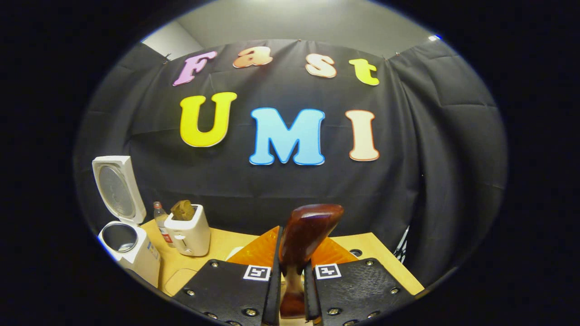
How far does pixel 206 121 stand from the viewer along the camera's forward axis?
1.909 ft

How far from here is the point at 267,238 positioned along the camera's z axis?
11.1 cm

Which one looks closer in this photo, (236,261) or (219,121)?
(236,261)

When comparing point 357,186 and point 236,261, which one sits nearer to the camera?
point 236,261

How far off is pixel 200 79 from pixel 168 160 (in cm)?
53.5

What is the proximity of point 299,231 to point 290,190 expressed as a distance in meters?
0.582

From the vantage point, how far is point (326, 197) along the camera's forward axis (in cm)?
65.1

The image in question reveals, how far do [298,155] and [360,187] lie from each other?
35.2 cm

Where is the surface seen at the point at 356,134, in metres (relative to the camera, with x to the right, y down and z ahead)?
(0.319, -0.175, 0.650)

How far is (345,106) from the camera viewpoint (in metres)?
0.649

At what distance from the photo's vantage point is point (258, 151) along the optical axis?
62.0cm

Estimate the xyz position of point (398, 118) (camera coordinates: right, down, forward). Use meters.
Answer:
(0.637, -0.317, 0.645)

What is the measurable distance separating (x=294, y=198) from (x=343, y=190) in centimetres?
23.6

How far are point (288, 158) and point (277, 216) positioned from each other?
0.305m

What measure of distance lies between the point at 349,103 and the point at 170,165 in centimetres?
100.6

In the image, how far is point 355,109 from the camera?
65.3 cm

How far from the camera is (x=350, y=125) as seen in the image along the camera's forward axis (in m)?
0.651

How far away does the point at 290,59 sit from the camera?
2.008 ft

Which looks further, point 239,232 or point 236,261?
point 239,232

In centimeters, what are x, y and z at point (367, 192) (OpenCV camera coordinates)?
(38.3, 15.2, 65.5)

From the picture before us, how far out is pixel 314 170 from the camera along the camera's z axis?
645 millimetres
